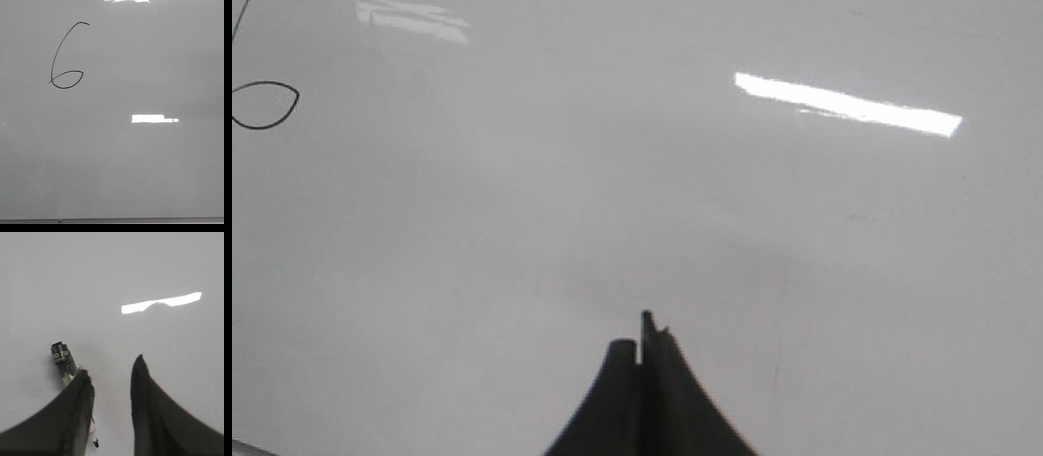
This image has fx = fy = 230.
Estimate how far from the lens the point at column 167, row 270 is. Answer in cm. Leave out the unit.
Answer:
28.7
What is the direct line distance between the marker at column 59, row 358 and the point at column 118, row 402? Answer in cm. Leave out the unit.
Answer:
9.7
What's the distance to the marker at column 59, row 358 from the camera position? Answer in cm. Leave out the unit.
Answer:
26.7
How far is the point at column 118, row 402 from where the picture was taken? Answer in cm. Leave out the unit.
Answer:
30.7
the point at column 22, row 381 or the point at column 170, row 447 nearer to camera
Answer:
point at column 170, row 447
